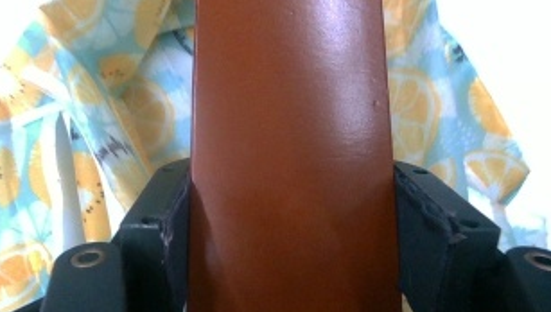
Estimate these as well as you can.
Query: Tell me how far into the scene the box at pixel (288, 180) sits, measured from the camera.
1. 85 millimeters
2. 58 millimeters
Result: 1. 85 millimeters
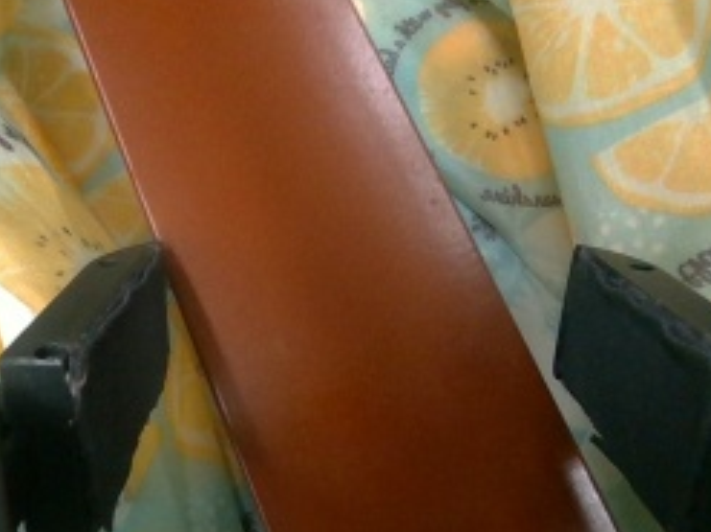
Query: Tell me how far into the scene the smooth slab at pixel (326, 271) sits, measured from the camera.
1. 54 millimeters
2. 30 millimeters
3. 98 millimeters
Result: 3. 98 millimeters
